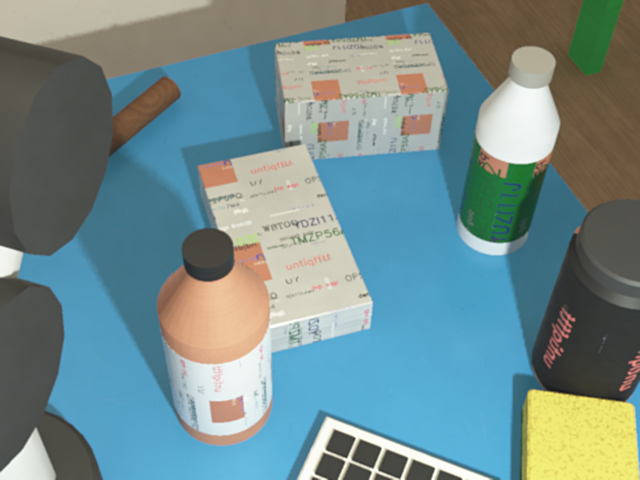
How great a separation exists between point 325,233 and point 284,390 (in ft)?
0.420

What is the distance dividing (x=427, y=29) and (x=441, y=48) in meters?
0.031

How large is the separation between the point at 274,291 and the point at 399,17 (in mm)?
392

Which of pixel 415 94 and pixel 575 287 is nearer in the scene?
pixel 575 287

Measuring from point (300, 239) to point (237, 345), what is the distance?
0.588 feet

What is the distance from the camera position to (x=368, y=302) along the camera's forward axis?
2.320 ft

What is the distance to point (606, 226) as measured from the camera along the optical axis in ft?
1.987

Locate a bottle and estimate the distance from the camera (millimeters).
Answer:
(217, 341), 574 millimeters

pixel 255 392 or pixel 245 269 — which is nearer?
pixel 245 269

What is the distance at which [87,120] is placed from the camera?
0.476m

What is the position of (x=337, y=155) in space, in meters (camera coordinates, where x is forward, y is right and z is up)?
(0.846, 0.015, 0.074)

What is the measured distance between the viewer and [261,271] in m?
0.723

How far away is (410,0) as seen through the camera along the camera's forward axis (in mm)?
2421

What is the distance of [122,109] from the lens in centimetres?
84.8

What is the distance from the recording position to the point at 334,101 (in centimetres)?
79.7

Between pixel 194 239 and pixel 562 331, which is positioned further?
pixel 562 331

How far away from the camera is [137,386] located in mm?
697

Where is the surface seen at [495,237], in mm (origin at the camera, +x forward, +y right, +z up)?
(766, 139, 2)
